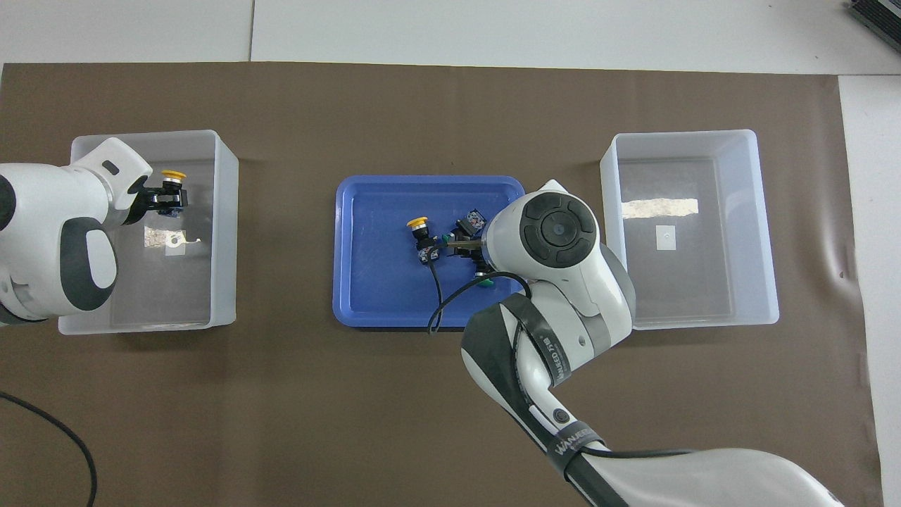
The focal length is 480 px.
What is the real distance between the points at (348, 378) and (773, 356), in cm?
75.6
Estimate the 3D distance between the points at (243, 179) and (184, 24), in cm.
34.5
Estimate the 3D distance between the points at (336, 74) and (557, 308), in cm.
67.1
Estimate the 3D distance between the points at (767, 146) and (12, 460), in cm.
145.5
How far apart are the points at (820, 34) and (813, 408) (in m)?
0.716
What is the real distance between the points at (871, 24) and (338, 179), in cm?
108.0
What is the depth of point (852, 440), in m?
0.849
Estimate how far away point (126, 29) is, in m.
0.940
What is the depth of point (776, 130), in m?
0.922
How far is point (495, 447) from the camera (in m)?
0.836
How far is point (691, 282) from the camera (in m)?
0.882
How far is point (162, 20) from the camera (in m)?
0.940
